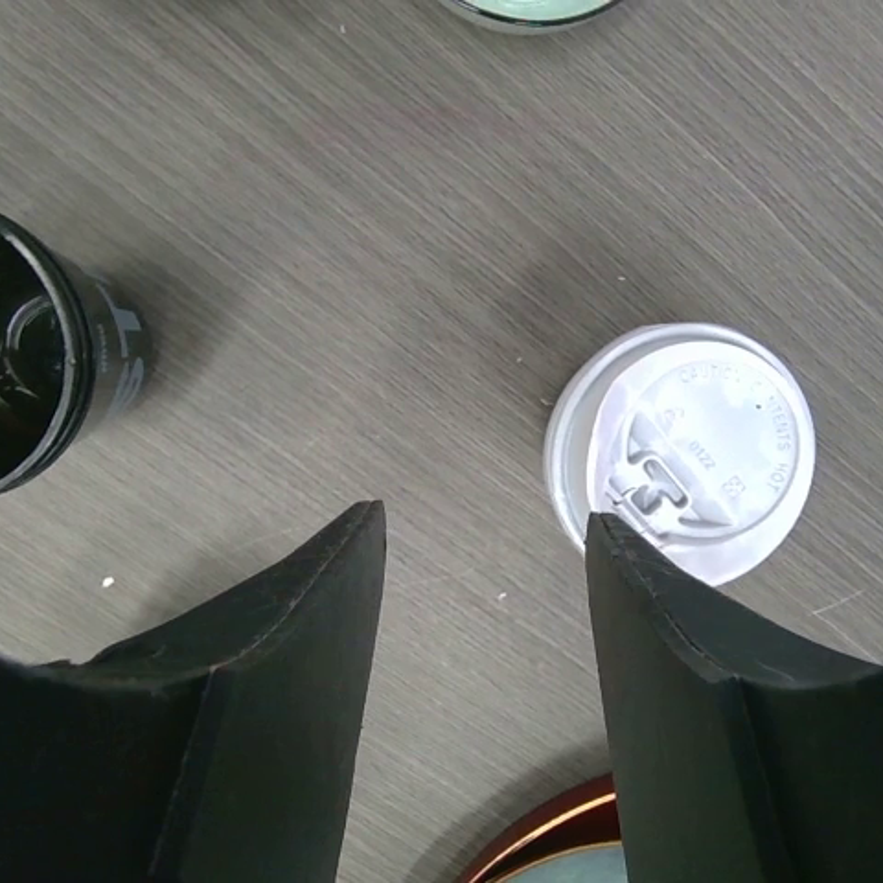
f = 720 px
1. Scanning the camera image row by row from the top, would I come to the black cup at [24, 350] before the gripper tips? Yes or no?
yes
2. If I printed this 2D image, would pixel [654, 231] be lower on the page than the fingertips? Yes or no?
no
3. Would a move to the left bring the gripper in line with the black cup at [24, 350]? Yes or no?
yes
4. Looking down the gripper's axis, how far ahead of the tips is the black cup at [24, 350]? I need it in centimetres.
approx. 11.6 cm
